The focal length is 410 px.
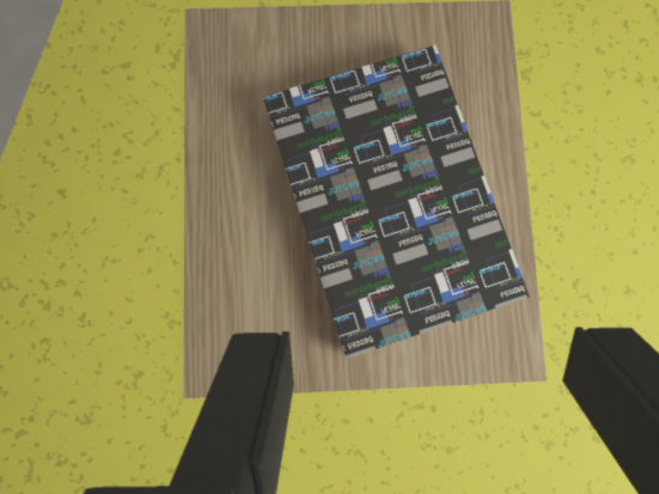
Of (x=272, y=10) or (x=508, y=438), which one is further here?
(x=272, y=10)

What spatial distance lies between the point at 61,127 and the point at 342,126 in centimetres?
23.1

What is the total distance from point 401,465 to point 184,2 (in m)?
0.416

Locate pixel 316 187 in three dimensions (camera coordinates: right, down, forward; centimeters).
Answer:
(-1.0, -4.5, 30.8)

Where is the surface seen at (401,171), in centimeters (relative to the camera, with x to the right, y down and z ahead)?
(5.4, -5.7, 30.7)

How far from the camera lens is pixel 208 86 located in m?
0.347

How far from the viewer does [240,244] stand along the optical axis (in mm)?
332

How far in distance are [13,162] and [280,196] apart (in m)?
0.217

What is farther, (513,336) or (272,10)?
(272,10)

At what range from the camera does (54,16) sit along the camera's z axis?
1.196m

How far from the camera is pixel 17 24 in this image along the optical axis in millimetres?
1196

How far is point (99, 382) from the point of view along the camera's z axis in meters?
0.324

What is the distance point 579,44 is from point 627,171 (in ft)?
0.381

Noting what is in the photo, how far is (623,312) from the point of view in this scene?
32.1 centimetres

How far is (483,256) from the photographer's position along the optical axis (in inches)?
11.79

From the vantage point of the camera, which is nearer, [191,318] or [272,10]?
[191,318]

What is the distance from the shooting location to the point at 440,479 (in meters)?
0.311
